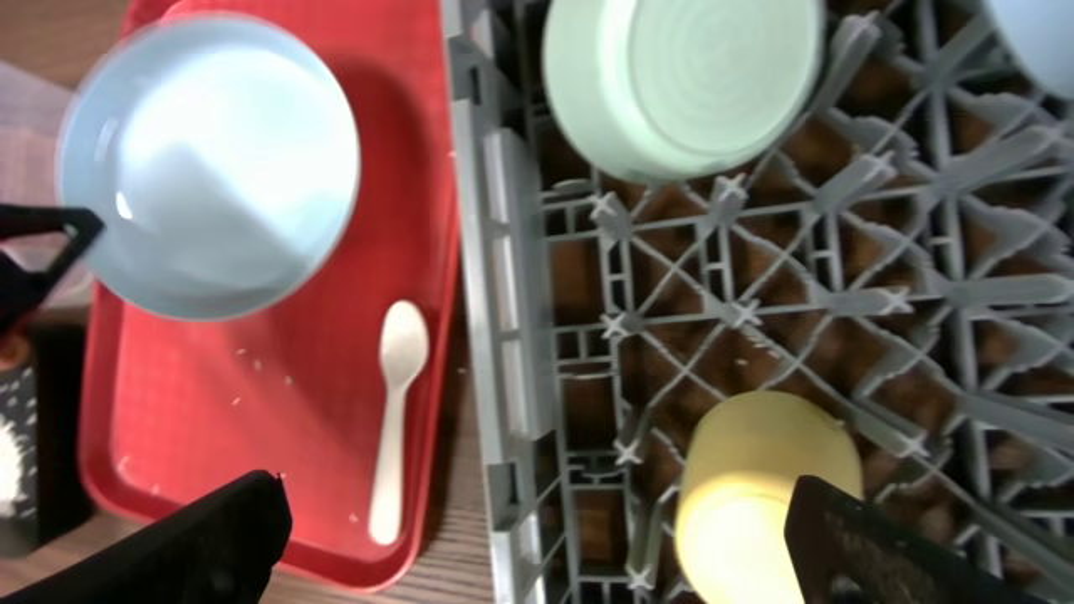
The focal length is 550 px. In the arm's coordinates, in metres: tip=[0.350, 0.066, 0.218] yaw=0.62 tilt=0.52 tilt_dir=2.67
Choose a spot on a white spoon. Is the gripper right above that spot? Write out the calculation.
White spoon: pixel (405, 336)
Where the gripper would land: (632, 372)
Error right in the picture ≈ -0.143 m
Error up in the picture ≈ 0.017 m
Picture right, in the arm's axes = (cos(yaw), sin(yaw)) = (cos(0.62), sin(0.62)) = (0.814, 0.581)
Picture up, in the arm's axes = (-sin(yaw), cos(yaw)) = (-0.581, 0.814)
Move = error right × picture right + error up × picture up = -0.143 × (0.814, 0.581) + 0.017 × (-0.581, 0.814) = (-0.126, -0.069) m
New position = tip + move = (0.350, 0.066) + (-0.126, -0.069) = (0.224, -0.003) m
Length of the move = √((-0.126)² + (-0.069)²) = 0.144 m
Lined up (within 0.02 m)? 0.144 ≥ 0.02, so no
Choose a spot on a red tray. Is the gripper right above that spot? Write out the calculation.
Red tray: pixel (222, 400)
Where the gripper would land: (632, 372)
Error right in the picture ≈ -0.298 m
Error up in the picture ≈ -0.033 m
Picture right, in the arm's axes = (cos(yaw), sin(yaw)) = (cos(0.62), sin(0.62)) = (0.814, 0.581)
Picture up, in the arm's axes = (-sin(yaw), cos(yaw)) = (-0.581, 0.814)
Move = error right × picture right + error up × picture up = -0.298 × (0.814, 0.581) + (-0.033) × (-0.581, 0.814) = (-0.223, -0.200) m
New position = tip + move = (0.350, 0.066) + (-0.223, -0.200) = (0.127, -0.134) m
Length of the move = √((-0.223)² + (-0.200)²) = 0.300 m
Lined up (within 0.02 m)? 0.300 ≥ 0.02, so no
